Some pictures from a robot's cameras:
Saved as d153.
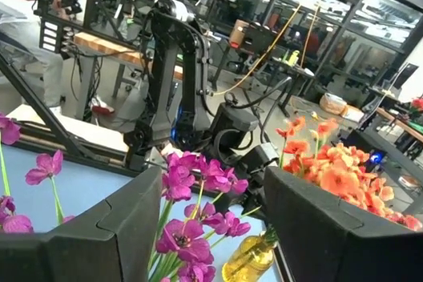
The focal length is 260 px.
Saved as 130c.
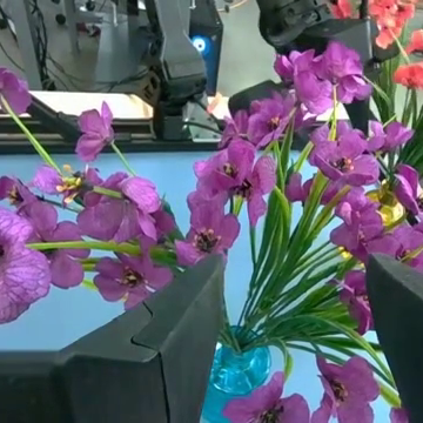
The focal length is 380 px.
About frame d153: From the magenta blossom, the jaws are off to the right as seen in the photo.
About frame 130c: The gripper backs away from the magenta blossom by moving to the left.
